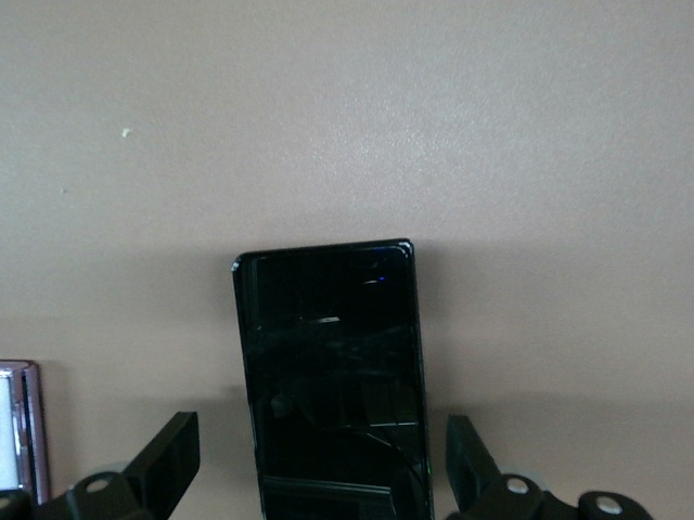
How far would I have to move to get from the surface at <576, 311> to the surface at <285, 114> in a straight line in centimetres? ~13.8 cm
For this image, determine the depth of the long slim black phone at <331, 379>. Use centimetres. ~16.0 cm
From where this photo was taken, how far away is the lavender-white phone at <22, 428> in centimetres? ~17.6 cm
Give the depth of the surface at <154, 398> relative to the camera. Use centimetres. ~18.2 cm
